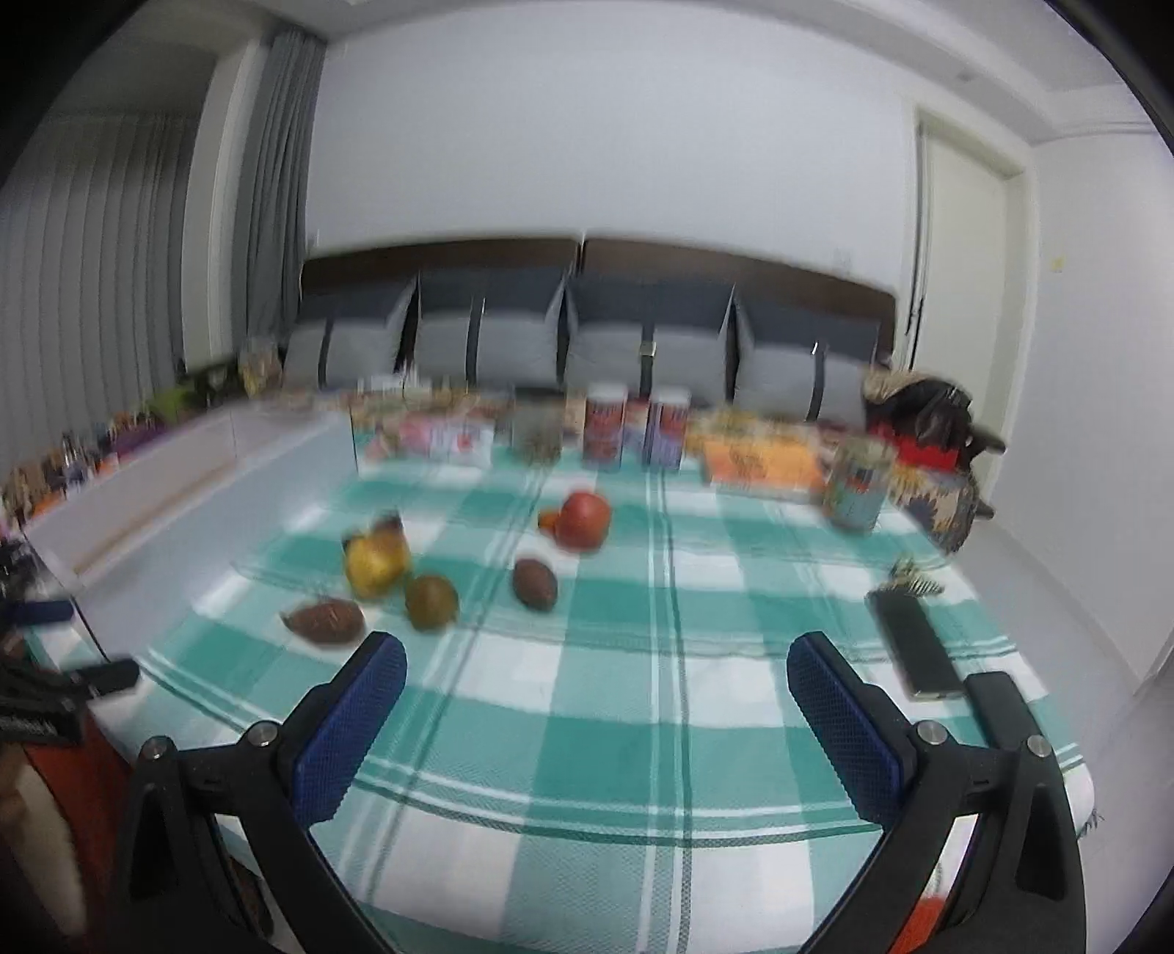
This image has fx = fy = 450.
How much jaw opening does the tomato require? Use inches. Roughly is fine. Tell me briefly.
The estimated width of the tomato is 2 inches.
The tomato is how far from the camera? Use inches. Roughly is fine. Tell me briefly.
The tomato lies at roughly 19 inches from the camera.
